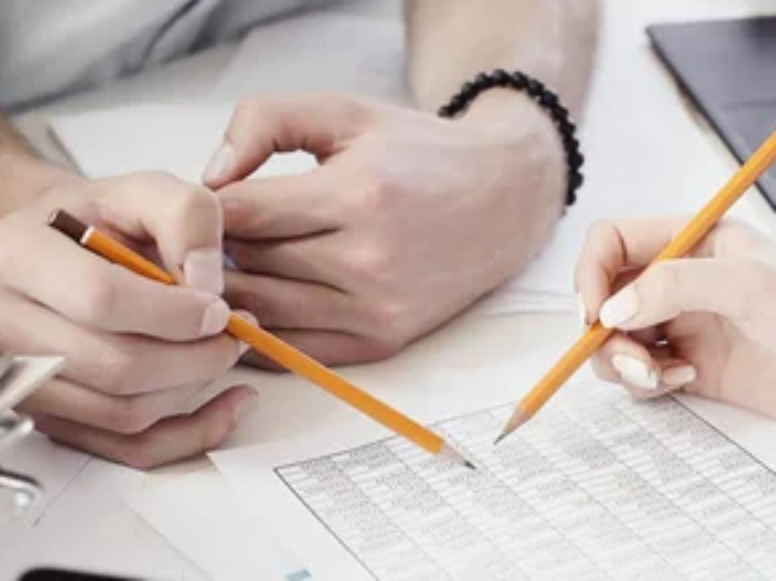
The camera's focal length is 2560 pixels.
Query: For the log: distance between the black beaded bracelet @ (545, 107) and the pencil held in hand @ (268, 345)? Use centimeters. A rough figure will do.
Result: approx 20 cm
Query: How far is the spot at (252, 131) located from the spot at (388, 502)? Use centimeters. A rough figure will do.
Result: About 17 cm, straight-line.
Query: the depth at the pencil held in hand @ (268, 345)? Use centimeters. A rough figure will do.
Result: Maybe 90 cm.
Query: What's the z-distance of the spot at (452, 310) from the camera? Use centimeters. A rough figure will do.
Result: 97 cm, roughly.
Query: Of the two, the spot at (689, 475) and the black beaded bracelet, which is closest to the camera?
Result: The spot at (689, 475) is closer.
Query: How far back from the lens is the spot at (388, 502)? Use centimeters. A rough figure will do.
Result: That's 87 cm.
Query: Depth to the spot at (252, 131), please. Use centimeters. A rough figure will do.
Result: Maybe 95 cm.
